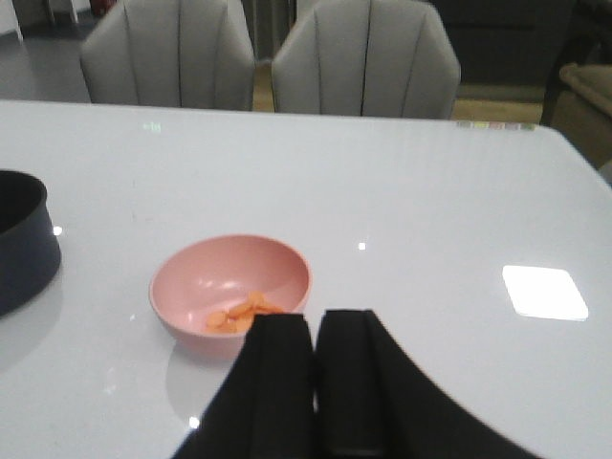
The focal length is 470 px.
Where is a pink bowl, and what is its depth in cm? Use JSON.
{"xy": [211, 276], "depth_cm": 44.5}
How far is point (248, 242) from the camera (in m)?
0.452
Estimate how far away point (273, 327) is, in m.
0.104
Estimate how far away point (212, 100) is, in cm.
135.9
